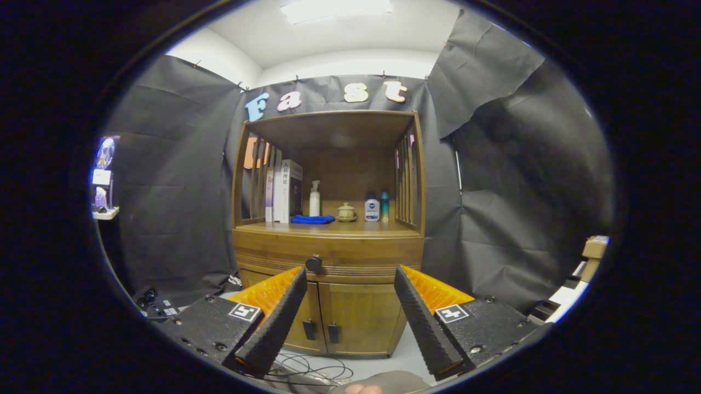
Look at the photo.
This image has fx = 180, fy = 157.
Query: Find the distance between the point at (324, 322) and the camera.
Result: around 40.6 cm
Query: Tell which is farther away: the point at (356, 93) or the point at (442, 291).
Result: the point at (356, 93)
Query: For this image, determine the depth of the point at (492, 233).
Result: around 64.4 cm
